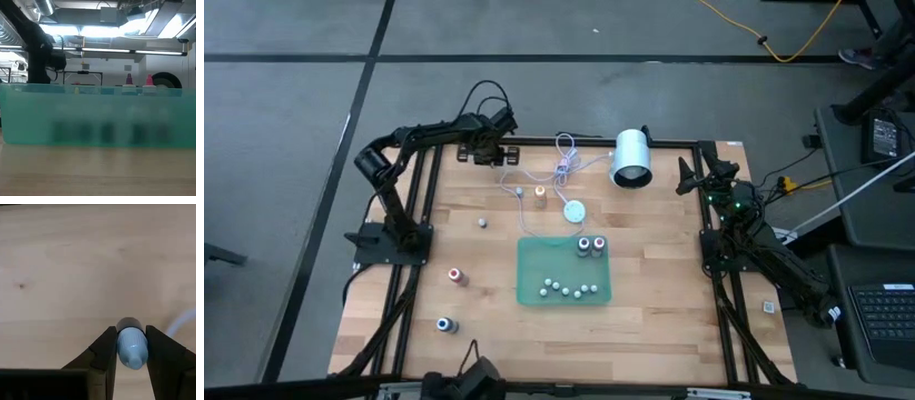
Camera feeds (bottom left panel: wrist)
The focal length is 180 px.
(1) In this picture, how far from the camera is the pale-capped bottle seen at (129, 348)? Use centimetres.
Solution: Estimated at 8.2 centimetres.
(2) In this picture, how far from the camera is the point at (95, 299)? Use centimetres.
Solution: Estimated at 15.2 centimetres.
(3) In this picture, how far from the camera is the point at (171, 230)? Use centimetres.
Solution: Estimated at 13.9 centimetres.
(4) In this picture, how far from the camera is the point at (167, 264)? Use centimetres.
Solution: Estimated at 14.3 centimetres.
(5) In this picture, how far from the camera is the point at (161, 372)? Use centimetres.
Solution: Estimated at 6.2 centimetres.
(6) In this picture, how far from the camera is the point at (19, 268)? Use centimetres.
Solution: Estimated at 15.4 centimetres.
